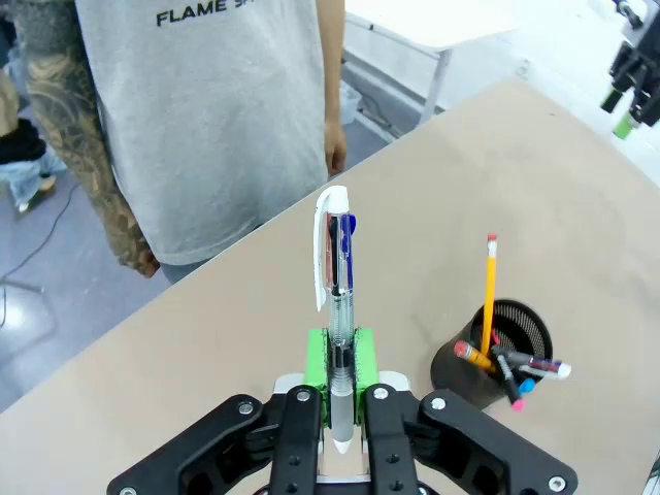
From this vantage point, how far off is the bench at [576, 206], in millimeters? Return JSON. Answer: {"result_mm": 504}
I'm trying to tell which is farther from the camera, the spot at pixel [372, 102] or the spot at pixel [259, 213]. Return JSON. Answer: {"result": "spot at pixel [372, 102]"}
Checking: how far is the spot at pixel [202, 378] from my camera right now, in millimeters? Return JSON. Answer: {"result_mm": 330}
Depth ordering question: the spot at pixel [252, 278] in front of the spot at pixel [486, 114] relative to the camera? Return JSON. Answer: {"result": true}
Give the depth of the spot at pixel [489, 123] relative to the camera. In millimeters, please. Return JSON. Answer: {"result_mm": 595}
